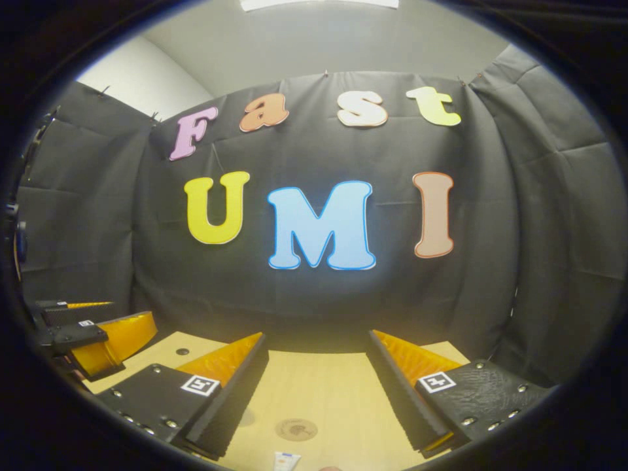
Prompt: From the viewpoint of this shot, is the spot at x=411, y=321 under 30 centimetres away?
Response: Nope.

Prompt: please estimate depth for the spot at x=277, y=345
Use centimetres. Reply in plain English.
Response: The distance between the lens and the spot at x=277, y=345 is 62.9 centimetres.

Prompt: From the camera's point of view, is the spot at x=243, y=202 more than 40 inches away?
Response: Nope.

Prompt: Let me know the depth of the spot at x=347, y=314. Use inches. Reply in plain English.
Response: The distance between the lens and the spot at x=347, y=314 is 23.1 inches.

